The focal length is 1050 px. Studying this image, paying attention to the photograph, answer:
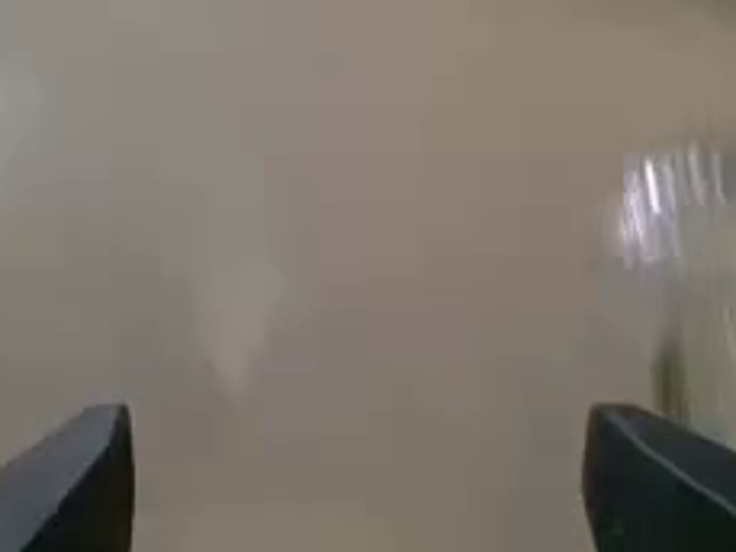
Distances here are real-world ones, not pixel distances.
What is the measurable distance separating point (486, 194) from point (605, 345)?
71 millimetres

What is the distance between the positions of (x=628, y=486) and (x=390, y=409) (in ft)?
0.917

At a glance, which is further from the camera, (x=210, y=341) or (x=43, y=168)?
(x=43, y=168)

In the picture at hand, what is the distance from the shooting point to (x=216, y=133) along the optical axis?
432mm

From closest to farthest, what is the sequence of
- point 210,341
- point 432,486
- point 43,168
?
point 432,486
point 210,341
point 43,168

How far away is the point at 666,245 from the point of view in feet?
1.200

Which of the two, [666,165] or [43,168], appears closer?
[666,165]

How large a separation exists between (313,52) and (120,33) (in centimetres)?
9.6

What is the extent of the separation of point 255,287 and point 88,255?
0.259 feet

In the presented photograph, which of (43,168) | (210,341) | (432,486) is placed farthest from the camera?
(43,168)

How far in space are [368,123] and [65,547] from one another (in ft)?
1.136

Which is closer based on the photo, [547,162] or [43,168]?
[547,162]

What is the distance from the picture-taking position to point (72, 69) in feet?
1.525

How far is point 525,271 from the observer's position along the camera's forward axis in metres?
0.376

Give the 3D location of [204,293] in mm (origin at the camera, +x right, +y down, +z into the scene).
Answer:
(-65, 7, 409)

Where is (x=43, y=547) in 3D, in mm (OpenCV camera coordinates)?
(-23, 19, 72)

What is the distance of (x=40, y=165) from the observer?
452mm

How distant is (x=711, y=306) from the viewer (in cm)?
35.5

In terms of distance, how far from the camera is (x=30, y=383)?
1.373 ft

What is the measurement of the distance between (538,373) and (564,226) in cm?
5.4

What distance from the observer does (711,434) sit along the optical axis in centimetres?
34.3

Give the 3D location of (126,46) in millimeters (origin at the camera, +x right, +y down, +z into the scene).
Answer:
(-109, -103, 460)

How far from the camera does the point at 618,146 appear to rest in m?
0.382
